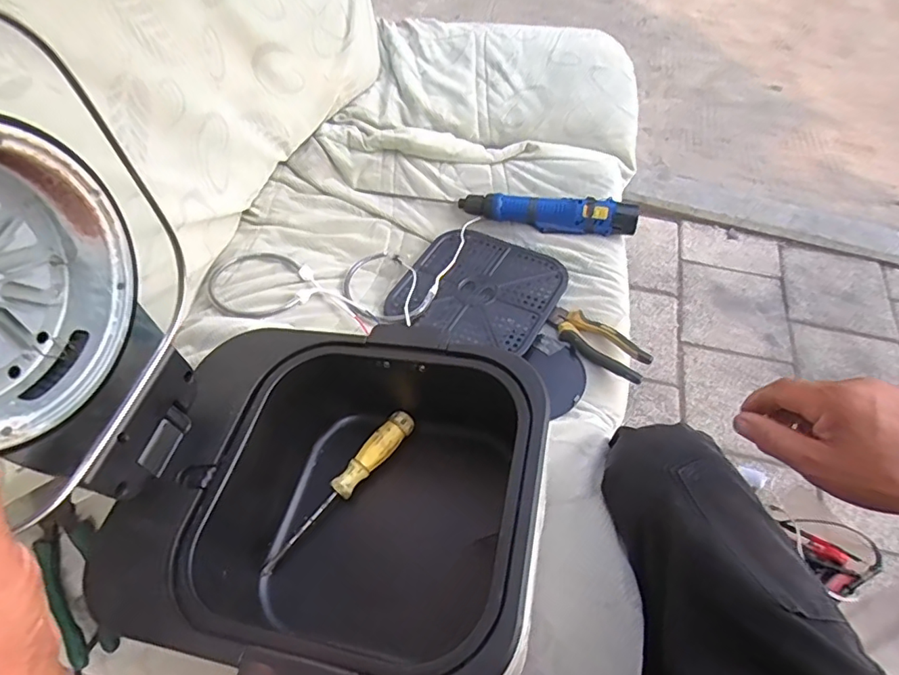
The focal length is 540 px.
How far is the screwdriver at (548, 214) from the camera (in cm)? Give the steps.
Opposite edges: (459, 208), (639, 218)
Real size parallel to the image plane ≈ 27.5 cm
Size in the image = √((639 - 459)² + (218 - 208)²) = 180 px
Distance = focal length · real size / size in the image = 540 · 27.5 / 180 = 82.5 cm
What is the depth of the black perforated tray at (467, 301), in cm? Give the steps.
Opposite edges: (405, 274), (545, 322)
Real size parallel to the image plane ≈ 21.2 cm
Size in the image = √((545 - 405)² + (322 - 274)²) = 148 px
Distance = focal length · real size / size in the image = 540 · 21.2 / 148 = 77.4 cm
